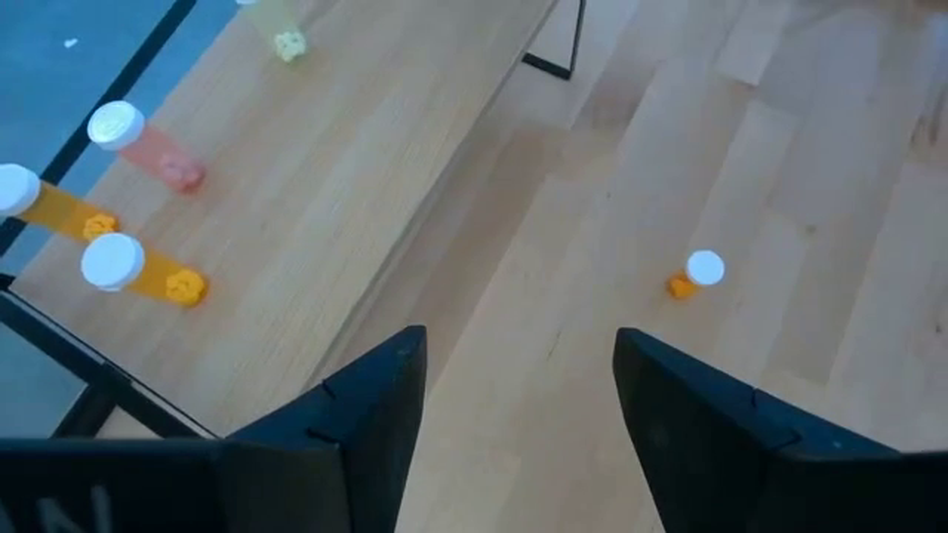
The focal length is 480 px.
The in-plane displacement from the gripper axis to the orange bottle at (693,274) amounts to 14.9cm right and 6.8cm down.
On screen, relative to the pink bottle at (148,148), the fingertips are lower.
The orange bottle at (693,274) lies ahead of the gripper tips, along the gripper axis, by 23.7cm.
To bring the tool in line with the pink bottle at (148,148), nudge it left.
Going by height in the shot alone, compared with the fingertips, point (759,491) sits lower.
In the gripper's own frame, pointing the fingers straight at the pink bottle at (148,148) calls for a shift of 19.2cm left and 3.0cm up.
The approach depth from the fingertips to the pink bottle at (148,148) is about 17.2cm.
